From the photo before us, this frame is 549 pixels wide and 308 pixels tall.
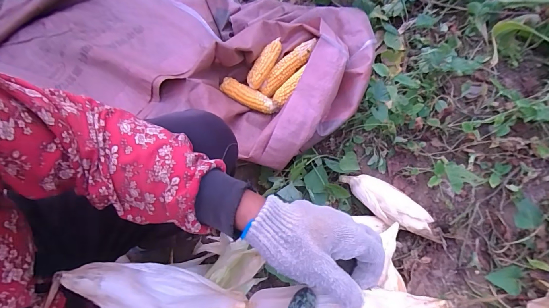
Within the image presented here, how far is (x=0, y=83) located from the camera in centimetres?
24.1

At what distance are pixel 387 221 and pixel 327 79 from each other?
1.169 feet

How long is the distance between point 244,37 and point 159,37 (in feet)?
0.76

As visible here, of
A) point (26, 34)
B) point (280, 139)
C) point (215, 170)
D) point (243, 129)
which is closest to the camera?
point (215, 170)

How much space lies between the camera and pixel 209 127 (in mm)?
398

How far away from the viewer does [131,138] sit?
1.028 ft

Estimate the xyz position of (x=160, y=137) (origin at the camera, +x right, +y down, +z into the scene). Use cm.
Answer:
(-12.2, -1.7, 32.6)

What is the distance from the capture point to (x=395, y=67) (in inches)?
32.58

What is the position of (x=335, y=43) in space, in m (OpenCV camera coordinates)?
(0.142, -0.255, 0.699)

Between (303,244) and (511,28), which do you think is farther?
(511,28)

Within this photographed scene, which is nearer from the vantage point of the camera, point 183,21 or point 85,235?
point 85,235

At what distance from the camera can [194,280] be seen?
359 mm

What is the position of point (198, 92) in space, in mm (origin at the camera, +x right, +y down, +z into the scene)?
(-172, -140, 684)

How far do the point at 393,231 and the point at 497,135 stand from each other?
1.232 feet

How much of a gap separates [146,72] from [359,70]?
1.638 feet

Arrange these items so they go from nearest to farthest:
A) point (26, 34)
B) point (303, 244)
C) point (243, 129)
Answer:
1. point (303, 244)
2. point (243, 129)
3. point (26, 34)

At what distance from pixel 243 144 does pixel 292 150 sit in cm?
11.6

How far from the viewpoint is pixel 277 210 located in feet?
0.94

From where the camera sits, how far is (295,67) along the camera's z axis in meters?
0.78

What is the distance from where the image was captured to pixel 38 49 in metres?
0.80

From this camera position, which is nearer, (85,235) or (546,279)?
(85,235)

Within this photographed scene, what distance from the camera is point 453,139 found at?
2.559 feet

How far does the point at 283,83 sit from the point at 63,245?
57.4cm
